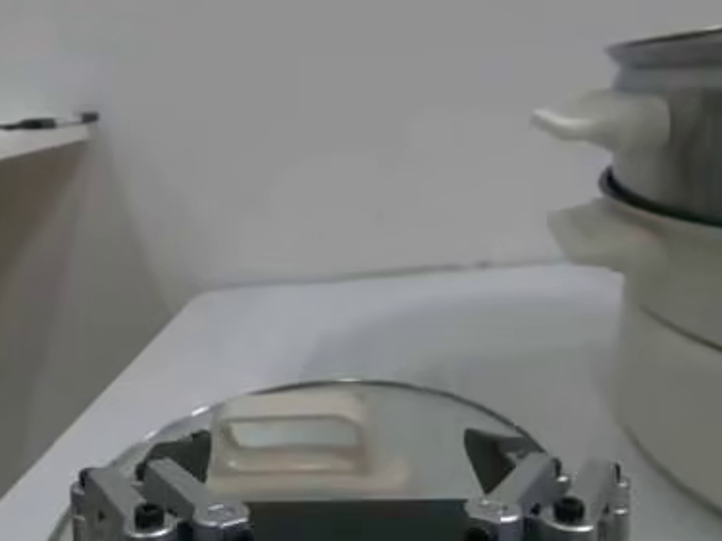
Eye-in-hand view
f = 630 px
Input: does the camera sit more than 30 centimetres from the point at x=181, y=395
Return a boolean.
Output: True
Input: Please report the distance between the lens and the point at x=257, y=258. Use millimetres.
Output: 728 millimetres.
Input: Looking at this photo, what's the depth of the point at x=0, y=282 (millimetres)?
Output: 765 millimetres.
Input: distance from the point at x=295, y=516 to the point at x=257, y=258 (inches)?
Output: 23 inches.
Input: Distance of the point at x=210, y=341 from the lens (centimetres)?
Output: 59 centimetres.
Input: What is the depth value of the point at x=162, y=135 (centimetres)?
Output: 70 centimetres.
